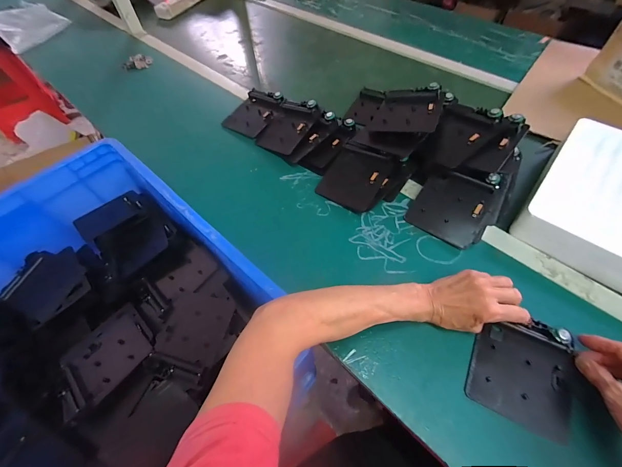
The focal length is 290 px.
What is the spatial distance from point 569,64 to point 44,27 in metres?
1.68

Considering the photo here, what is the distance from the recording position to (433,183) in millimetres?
492

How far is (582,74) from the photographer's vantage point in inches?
28.14

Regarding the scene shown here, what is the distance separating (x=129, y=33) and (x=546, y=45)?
4.369 feet

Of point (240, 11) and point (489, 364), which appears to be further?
point (240, 11)

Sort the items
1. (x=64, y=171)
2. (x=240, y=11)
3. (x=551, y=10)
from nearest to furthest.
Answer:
(x=64, y=171) < (x=240, y=11) < (x=551, y=10)

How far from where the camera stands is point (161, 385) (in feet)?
1.50

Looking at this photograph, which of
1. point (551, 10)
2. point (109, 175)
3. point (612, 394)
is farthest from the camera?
point (551, 10)

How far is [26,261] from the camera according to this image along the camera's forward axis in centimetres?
56.3

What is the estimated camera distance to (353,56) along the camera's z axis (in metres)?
0.83

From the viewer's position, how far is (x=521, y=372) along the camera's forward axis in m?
0.36

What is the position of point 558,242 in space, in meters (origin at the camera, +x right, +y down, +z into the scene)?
(0.365, 0.013, 0.423)

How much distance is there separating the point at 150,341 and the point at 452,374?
455mm

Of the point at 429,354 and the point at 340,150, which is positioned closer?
the point at 429,354

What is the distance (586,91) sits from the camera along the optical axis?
708 mm

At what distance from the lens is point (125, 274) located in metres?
0.54

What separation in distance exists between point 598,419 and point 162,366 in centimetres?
55.8

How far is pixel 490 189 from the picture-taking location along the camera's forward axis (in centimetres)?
45.5

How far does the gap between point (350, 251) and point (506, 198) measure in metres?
0.29

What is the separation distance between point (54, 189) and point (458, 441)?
0.77 meters

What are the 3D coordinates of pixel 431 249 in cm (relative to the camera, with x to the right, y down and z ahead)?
(19.5, 2.6, 46.2)

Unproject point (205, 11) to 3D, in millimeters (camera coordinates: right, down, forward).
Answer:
(-410, -859, 1111)

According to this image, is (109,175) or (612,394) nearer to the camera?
(612,394)
